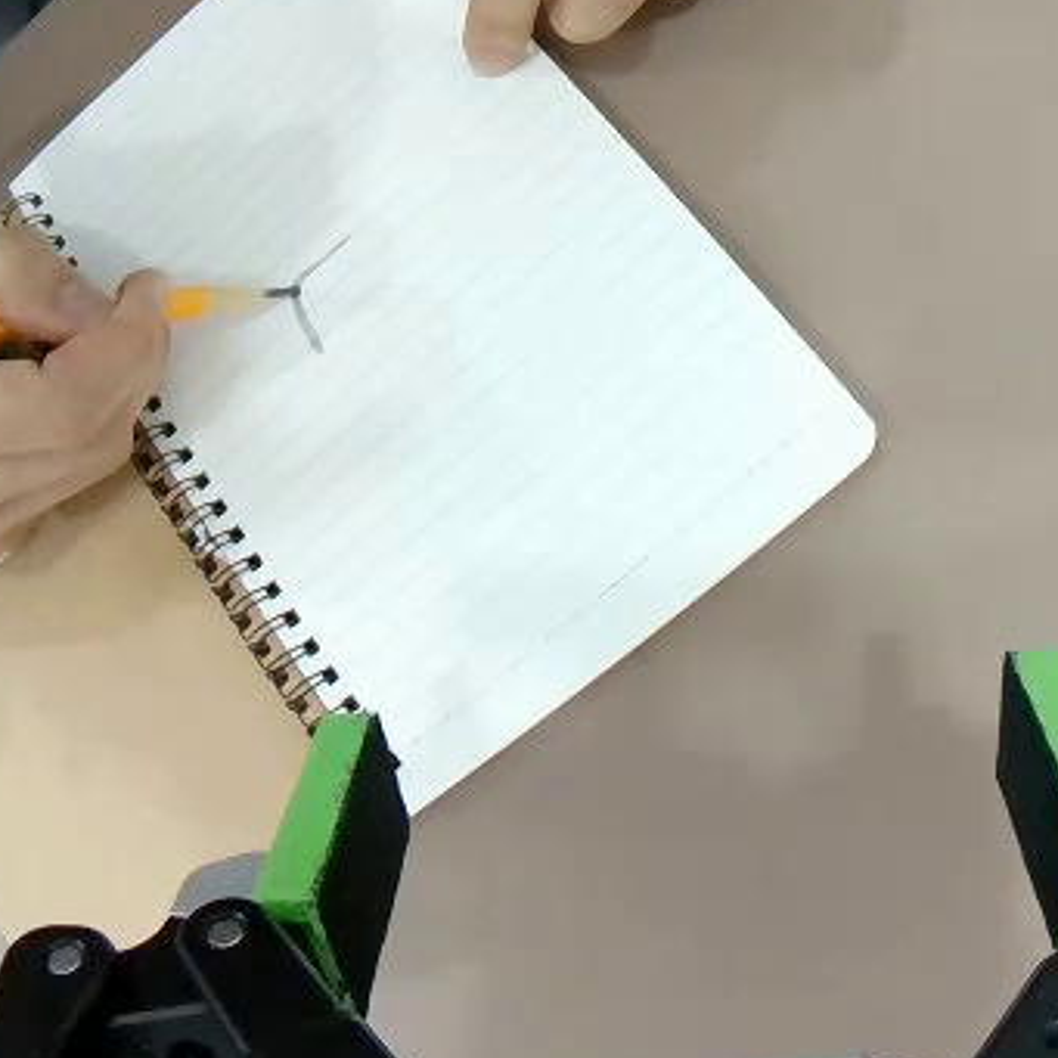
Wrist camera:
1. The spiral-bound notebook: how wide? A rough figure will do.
Measured across, the spiral-bound notebook comes to 14 centimeters.
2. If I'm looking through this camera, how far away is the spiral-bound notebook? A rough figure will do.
The range from the camera to the spiral-bound notebook is 25 centimeters.
